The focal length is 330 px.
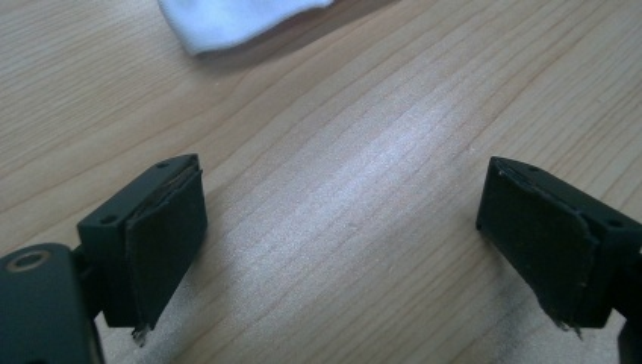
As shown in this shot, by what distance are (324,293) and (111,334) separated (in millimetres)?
56

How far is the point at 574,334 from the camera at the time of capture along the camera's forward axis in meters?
0.087

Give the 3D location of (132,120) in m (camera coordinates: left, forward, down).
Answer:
(0.066, 0.115, -0.022)

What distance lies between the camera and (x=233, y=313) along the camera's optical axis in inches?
3.61

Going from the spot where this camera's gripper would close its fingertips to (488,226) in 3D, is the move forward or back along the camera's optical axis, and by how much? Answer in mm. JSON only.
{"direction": "back", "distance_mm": 19}

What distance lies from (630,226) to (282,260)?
0.261ft

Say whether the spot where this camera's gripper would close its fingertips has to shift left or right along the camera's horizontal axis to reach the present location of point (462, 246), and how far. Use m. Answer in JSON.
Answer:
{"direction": "right", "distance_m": 0.034}

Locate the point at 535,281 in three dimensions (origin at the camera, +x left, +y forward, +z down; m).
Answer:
(-0.049, 0.074, 0.023)

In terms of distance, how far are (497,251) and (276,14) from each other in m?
0.115

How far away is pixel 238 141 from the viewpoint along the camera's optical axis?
0.113m

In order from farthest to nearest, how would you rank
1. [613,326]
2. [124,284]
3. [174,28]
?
[174,28] > [613,326] > [124,284]

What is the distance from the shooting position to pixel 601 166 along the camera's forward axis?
0.113 m

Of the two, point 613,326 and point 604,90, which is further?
point 604,90

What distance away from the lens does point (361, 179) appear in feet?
0.359

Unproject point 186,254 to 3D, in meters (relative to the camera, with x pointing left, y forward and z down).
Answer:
(0.034, 0.083, 0.018)

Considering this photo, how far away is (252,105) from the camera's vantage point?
119mm

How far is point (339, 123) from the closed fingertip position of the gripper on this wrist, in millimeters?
28

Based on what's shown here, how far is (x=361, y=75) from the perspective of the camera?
126 mm

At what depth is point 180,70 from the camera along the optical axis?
12.5 cm

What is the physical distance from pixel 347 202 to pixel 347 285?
26mm

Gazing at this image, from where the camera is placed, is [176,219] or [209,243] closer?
[176,219]

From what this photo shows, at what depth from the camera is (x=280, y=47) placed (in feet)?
0.428

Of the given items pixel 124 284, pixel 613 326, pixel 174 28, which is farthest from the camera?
pixel 174 28

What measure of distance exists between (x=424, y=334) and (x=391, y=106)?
76 millimetres

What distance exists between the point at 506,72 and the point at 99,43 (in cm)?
16.2

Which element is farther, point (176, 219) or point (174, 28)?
point (174, 28)

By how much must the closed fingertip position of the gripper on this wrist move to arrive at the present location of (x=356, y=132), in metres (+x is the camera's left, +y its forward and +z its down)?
(-0.002, 0.004, -0.024)
